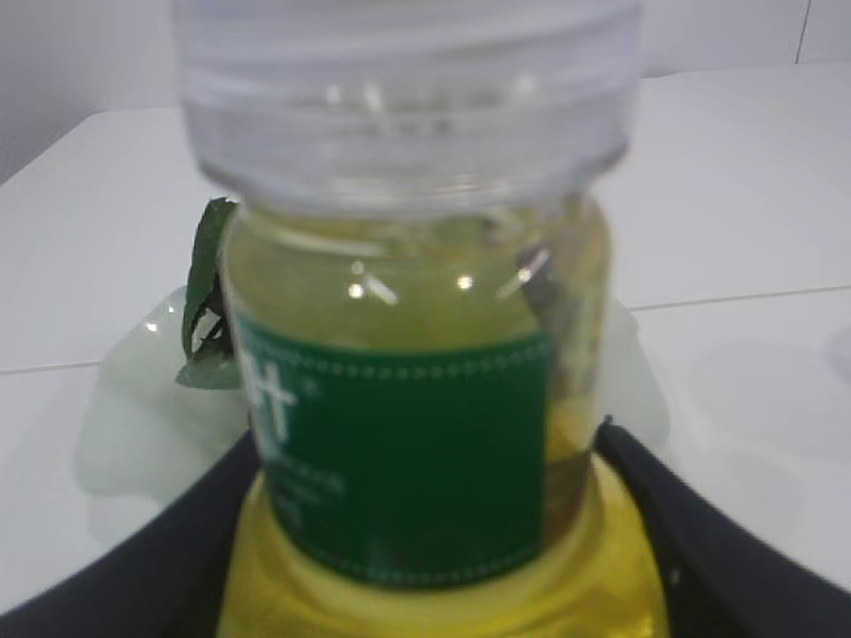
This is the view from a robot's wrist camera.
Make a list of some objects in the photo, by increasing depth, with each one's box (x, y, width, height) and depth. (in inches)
1. pale green plate: [74, 288, 595, 218]; 9.4 in
2. dark green leafy object: [177, 198, 62, 191]; 10.7 in

